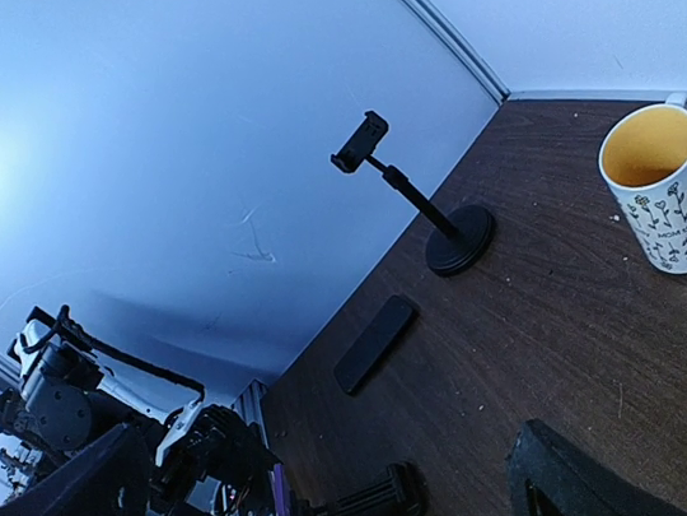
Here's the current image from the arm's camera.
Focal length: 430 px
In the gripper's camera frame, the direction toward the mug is up.
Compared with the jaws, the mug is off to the right.
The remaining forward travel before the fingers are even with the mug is 22.0 centimetres.
